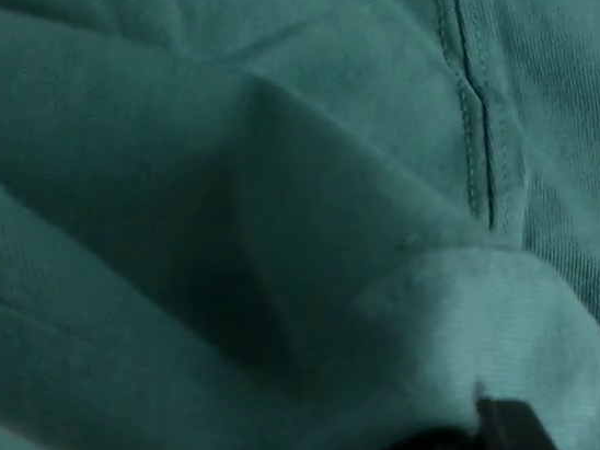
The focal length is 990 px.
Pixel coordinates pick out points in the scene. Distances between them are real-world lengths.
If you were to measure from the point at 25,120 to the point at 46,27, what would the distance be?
0.61 inches

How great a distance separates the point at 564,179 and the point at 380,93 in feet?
0.129

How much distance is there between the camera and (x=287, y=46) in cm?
17.4

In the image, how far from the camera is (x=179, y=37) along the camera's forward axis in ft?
0.563

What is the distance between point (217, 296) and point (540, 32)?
75mm

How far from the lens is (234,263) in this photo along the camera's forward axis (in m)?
0.174

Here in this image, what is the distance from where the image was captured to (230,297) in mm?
173

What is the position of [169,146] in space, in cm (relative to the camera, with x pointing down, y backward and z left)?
(-1.3, -17.3, 2.2)

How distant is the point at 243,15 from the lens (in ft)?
0.566

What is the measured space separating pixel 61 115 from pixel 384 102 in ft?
0.177

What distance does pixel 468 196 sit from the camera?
17.9 cm

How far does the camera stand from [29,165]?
0.559 feet

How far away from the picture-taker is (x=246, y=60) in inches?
6.84

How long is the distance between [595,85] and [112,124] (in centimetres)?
8.7

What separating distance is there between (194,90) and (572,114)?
6.9 cm

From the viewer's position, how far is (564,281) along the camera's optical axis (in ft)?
0.597

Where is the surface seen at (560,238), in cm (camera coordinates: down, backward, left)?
(0.3, -18.3, -4.9)

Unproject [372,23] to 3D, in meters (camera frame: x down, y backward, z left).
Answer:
(-0.036, -0.176, -0.013)
